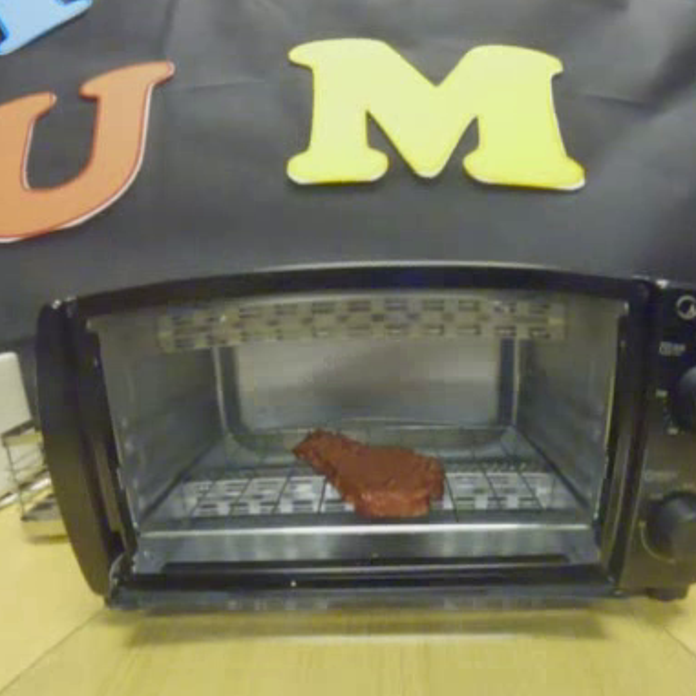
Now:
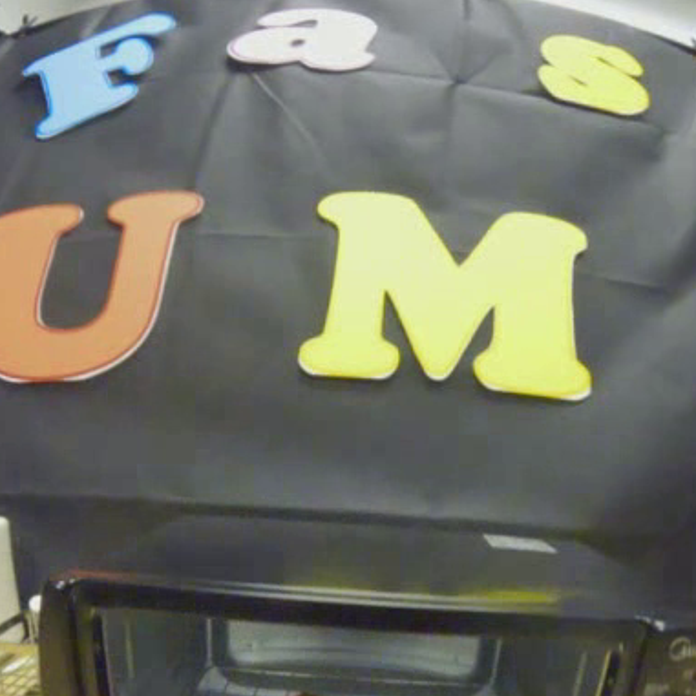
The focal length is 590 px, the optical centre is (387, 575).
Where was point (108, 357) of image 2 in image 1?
[99, 200]
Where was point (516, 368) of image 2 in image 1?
[506, 163]
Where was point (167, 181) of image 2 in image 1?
[135, 57]
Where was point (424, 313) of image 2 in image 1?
[407, 125]
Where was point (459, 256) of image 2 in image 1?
[435, 80]
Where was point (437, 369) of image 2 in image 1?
[427, 168]
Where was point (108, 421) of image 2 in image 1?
[106, 255]
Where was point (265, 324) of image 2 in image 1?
[250, 150]
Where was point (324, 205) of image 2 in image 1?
[294, 53]
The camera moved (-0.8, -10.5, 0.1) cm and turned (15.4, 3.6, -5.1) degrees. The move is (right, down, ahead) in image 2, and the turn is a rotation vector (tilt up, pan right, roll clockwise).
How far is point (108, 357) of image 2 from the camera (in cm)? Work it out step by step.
Same point in image 1: (99, 200)
Lens distortion: too large to triangulate
Depth: about 63.0 cm
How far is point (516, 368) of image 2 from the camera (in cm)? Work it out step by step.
Same point in image 1: (506, 163)
Lens distortion: too large to triangulate
Depth: about 67.3 cm
